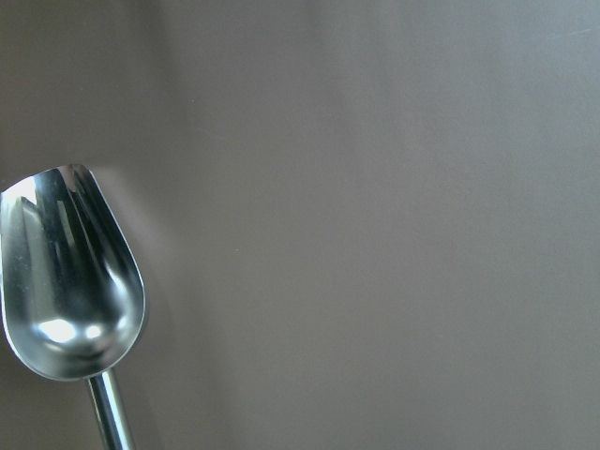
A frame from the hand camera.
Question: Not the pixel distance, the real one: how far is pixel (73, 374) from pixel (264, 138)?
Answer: Best guess: 207mm.

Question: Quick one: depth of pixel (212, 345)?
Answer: Estimated at 338mm.

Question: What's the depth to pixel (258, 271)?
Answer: Its depth is about 333mm.

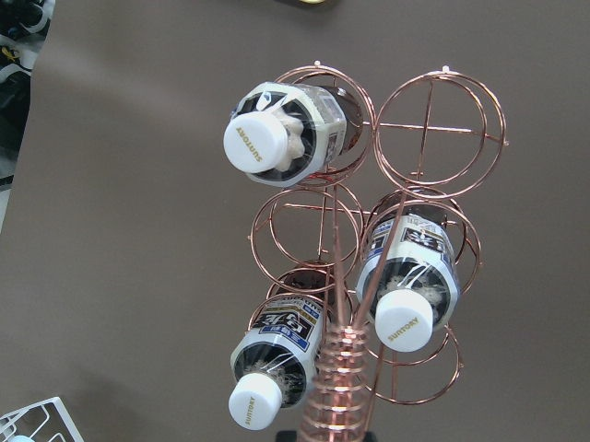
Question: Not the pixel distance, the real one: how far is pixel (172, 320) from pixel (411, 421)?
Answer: Best guess: 383mm.

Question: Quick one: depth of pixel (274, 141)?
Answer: Estimated at 234mm.

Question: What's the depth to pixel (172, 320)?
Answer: Its depth is about 674mm.

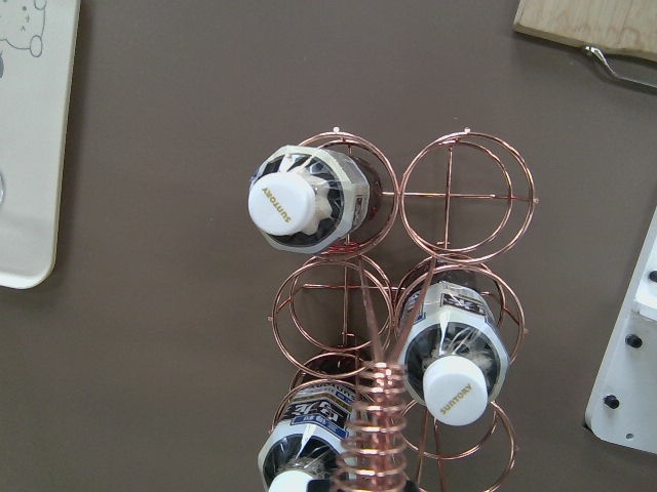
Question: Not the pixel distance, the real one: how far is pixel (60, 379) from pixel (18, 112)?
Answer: Best guess: 262mm.

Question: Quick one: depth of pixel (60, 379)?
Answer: Estimated at 478mm.

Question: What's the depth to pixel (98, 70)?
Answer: Its depth is about 433mm.

